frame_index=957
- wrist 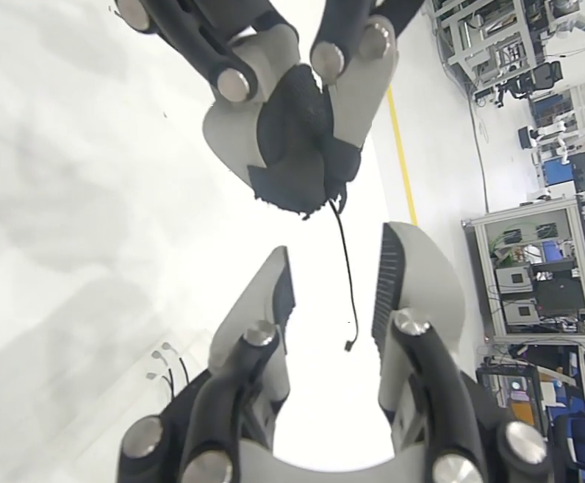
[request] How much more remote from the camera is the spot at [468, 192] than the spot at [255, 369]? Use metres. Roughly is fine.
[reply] 3.2
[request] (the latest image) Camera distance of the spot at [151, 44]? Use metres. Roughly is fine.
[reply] 0.3
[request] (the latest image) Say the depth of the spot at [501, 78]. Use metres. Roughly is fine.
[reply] 3.6
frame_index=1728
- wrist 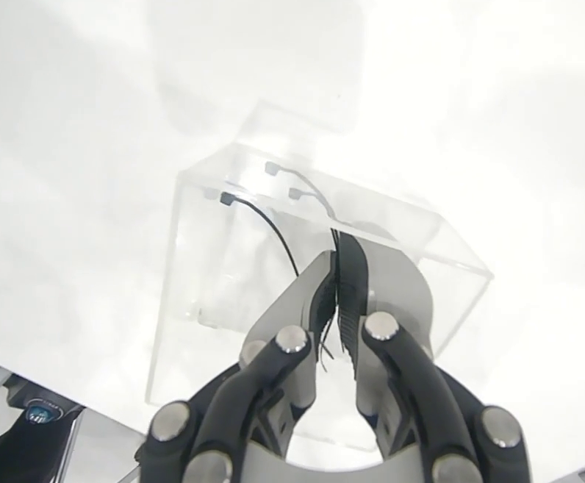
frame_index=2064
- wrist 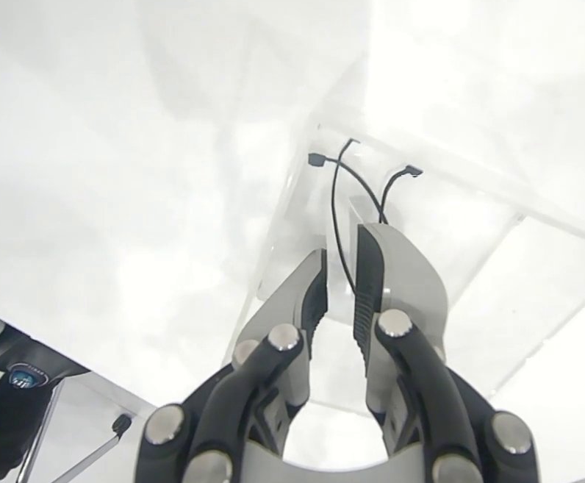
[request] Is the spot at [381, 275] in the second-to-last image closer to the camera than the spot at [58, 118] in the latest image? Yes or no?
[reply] yes
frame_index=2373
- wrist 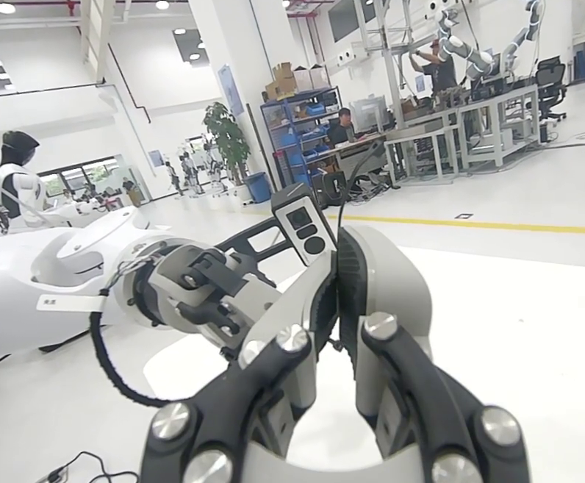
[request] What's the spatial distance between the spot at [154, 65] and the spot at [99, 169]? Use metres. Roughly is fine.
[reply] 2.4
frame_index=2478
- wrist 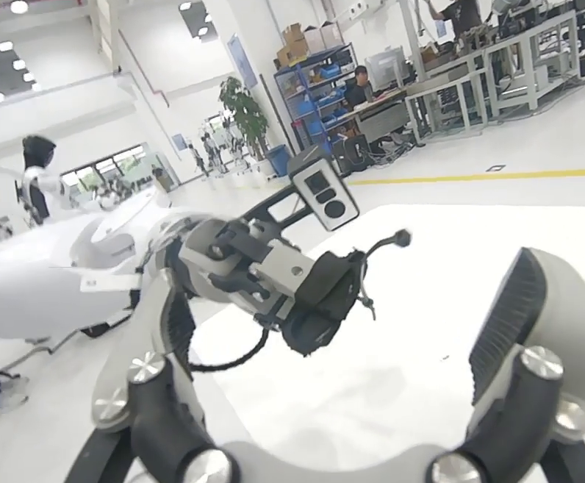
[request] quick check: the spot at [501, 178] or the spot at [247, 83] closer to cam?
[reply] spot at [501, 178]
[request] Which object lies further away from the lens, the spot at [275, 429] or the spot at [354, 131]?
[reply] spot at [354, 131]
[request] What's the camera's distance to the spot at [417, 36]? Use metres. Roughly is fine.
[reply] 3.9
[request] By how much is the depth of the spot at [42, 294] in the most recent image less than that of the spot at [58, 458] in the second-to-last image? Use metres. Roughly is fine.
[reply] 1.2
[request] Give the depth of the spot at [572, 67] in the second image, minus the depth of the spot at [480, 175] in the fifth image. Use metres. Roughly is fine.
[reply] -2.4
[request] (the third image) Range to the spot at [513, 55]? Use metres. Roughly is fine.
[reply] 0.1
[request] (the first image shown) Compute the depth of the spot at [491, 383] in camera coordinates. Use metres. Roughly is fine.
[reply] 2.6
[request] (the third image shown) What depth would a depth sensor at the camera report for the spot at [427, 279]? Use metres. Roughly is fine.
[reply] 0.1
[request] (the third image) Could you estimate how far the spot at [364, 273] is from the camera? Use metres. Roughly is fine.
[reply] 0.1
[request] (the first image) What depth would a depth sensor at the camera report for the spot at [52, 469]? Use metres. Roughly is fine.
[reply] 0.2
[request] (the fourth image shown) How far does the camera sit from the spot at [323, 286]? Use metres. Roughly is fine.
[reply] 0.1
